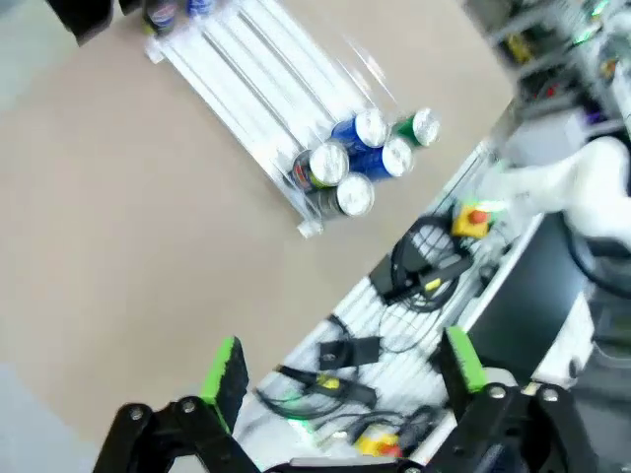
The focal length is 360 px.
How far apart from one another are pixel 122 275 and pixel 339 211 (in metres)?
0.311

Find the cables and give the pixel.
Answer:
[424,271]

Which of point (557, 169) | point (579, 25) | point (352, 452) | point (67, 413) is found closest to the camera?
point (67, 413)

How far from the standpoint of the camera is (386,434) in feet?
2.410

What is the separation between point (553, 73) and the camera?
1.897m

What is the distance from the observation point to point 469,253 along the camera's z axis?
823 millimetres

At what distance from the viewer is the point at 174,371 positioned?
18.76 inches

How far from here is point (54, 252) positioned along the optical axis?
1.334 ft

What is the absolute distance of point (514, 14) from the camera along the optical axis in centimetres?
214.9

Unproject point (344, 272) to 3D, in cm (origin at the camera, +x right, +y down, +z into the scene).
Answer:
(4.8, 5.2, 57.8)

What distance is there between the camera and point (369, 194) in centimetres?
44.9

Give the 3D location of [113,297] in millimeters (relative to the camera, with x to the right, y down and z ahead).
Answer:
(-282, 79, 442)

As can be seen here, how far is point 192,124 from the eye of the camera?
1.573ft

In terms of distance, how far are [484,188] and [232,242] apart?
67.4cm

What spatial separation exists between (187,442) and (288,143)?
0.487 metres

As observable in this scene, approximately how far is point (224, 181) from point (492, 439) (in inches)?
18.95

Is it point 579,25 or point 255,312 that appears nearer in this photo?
point 255,312

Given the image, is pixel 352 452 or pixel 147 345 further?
pixel 352 452
